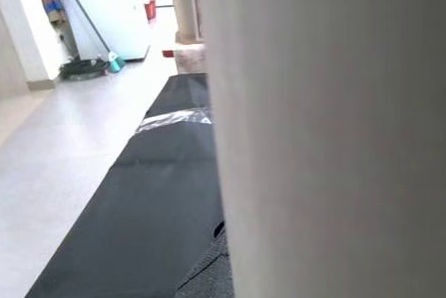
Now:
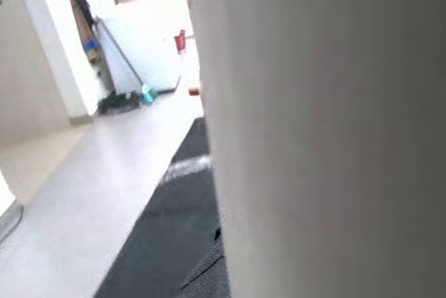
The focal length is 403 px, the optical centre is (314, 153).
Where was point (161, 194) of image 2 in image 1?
[134, 145]
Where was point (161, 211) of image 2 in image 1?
[135, 159]
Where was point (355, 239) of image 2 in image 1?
out of view
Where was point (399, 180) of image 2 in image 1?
out of view
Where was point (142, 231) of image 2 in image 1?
[115, 177]
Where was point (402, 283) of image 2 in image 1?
out of view
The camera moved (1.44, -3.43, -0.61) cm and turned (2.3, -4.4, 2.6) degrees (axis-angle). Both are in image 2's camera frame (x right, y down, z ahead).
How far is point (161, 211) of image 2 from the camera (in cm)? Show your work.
Match in image 1: (135, 159)
Lens distortion: small
With the camera's turn undone = (135, 159) rotated by (-2.3, 4.4, -2.6) degrees = (171, 182)
Disparity in y = 182 - 211 = -29 px
Pixels from centre = 182 - 153 = 29 px
Depth = (focal length * move down - pixels from centre * move ahead) / disparity = (403 * (-3.43) - 29 * (-0.61)) / (-29) = (-1382.29 - (-17.69)) / (-29) = -1364.6 / (-29) = 47.1 cm
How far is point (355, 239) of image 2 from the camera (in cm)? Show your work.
Match in image 1: out of view, so can't triangulate
Depth by eye ≈ 4.6 cm
